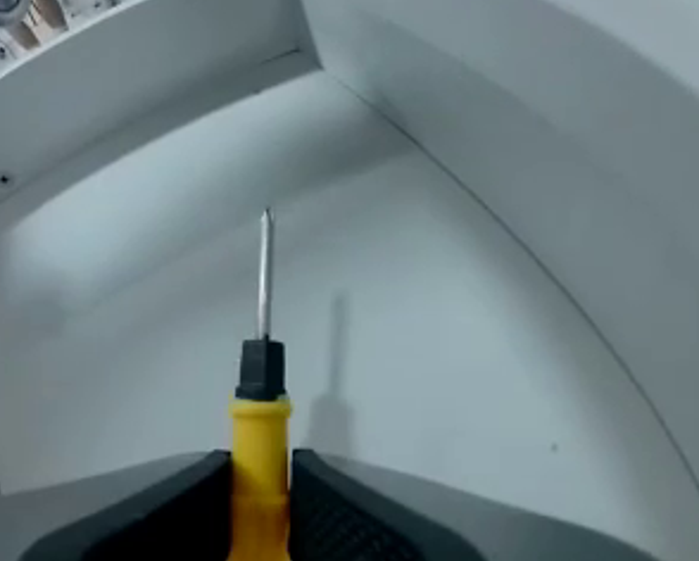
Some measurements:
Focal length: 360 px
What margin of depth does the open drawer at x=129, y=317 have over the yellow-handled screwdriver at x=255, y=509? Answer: 60 mm
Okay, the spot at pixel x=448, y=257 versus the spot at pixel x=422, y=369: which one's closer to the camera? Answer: the spot at pixel x=422, y=369
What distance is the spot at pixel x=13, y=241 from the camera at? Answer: 182 mm
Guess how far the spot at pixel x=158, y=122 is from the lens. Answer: 230 mm
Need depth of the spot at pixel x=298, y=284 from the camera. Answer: 165 mm
